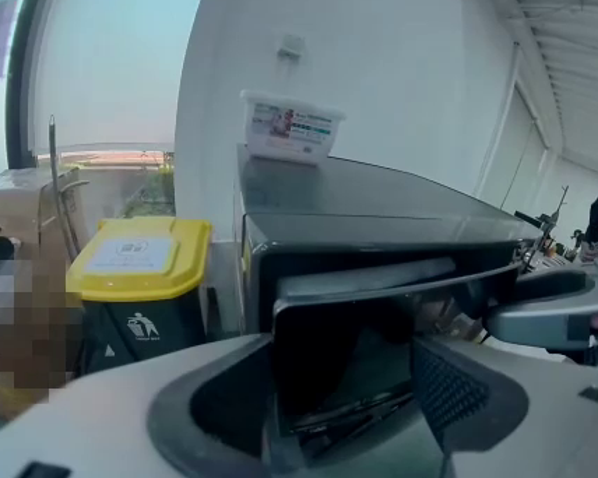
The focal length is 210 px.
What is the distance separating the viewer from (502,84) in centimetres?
102.6

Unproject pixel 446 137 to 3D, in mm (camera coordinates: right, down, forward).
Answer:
(949, -683, 1084)

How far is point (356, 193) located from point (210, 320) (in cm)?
104.3

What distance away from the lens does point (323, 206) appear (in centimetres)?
12.7

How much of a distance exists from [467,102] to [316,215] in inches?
67.36

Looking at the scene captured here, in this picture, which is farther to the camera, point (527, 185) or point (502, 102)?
point (527, 185)

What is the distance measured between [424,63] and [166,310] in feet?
4.946

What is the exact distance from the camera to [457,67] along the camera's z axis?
33.17 inches

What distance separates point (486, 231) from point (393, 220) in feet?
0.295

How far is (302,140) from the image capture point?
0.309m

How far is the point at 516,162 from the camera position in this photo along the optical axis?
1.880 meters

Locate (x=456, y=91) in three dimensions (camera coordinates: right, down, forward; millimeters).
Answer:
(960, -960, 927)

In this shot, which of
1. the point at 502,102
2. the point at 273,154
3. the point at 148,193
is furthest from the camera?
the point at 502,102

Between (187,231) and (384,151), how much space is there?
96.6 centimetres

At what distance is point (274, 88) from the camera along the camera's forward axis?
0.701m

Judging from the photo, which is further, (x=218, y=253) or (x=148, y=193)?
(x=148, y=193)

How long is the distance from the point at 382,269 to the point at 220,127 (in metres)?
0.800

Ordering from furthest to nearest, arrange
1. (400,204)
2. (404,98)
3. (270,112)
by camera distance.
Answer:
1. (404,98)
2. (270,112)
3. (400,204)

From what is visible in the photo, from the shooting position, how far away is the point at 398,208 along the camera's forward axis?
14.1 cm

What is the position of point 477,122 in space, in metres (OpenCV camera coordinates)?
(1.331, -0.919, 1.121)

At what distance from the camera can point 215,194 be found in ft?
2.612

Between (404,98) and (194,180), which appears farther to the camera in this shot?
(404,98)

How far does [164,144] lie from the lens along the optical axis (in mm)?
877
